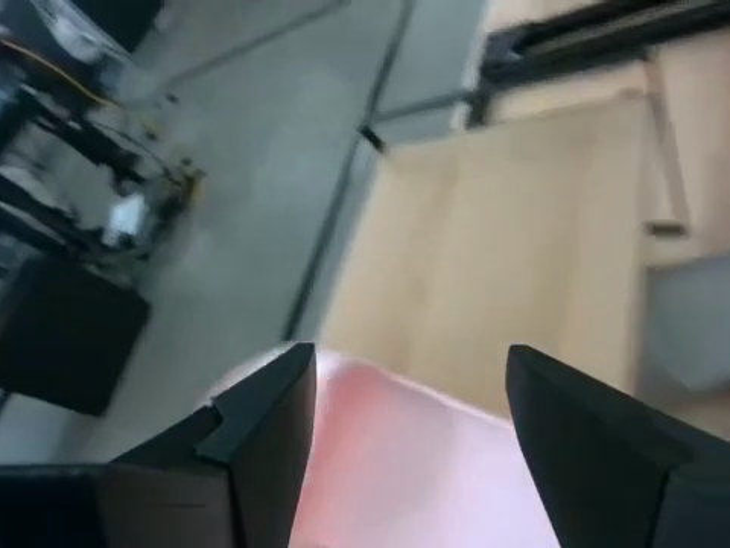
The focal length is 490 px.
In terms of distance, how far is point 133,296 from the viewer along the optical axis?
2.382 meters

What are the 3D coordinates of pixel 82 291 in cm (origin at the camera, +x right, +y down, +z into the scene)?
(-126.4, 7.8, 220.1)

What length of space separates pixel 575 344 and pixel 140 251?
2.851 m

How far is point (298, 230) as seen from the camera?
216.2 cm

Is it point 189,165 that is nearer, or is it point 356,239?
point 356,239

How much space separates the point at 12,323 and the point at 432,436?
7.544ft

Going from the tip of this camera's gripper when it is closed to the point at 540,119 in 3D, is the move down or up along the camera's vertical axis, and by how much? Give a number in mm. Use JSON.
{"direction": "up", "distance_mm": 122}

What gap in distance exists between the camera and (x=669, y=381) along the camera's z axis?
29.3cm

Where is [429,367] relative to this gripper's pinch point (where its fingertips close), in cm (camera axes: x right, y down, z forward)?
(2.6, 3.3, 17.1)

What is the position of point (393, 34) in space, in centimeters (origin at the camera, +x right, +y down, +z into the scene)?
(14.3, -121.8, 250.5)

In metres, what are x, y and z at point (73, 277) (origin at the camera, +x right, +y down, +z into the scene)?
(-1.289, 0.017, 2.174)

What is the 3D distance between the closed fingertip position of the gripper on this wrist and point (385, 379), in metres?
0.146

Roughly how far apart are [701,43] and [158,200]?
109.27 inches

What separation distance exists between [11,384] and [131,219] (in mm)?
1110

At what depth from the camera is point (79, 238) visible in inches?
104.54

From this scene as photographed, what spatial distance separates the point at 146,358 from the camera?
2.325 meters

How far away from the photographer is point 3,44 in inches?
88.39

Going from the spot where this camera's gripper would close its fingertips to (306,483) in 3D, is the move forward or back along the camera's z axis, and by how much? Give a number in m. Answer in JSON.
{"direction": "forward", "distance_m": 0.131}

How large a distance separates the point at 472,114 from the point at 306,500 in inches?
18.10

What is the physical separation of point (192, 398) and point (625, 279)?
2.020 m

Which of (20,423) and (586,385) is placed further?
(20,423)

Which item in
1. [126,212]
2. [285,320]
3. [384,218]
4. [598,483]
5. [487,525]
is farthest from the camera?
[126,212]

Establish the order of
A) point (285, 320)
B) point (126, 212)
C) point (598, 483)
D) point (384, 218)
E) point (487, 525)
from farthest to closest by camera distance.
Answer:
point (126, 212) → point (285, 320) → point (384, 218) → point (487, 525) → point (598, 483)

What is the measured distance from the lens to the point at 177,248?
8.749 ft

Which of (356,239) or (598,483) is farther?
(356,239)

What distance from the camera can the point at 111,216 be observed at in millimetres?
2953

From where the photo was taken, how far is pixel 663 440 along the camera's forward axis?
64 millimetres
